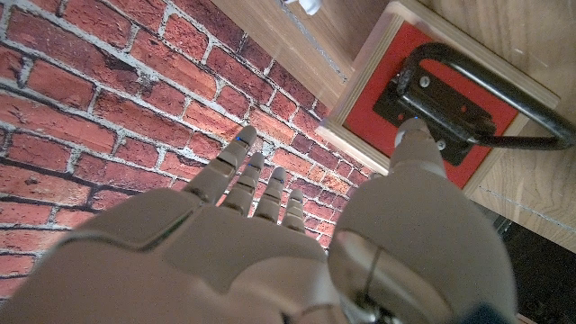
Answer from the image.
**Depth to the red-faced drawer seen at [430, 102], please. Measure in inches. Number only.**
5.9

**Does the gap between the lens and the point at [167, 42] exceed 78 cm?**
no

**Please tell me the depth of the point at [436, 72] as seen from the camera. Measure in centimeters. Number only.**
15.3

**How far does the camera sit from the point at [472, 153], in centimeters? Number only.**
16.5

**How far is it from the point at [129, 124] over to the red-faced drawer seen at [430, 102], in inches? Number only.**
22.5

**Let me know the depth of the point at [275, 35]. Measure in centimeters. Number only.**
38.4

